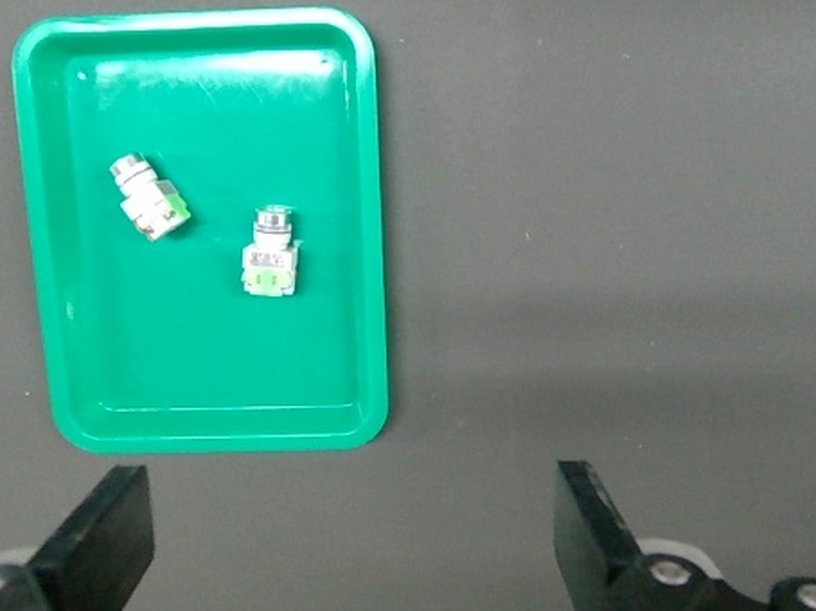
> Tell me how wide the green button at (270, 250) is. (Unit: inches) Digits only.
1.6
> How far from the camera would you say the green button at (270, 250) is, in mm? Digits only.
519
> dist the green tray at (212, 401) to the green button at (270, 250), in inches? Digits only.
5.6
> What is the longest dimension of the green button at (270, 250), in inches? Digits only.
2.6
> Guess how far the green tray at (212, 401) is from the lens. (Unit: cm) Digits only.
56.6
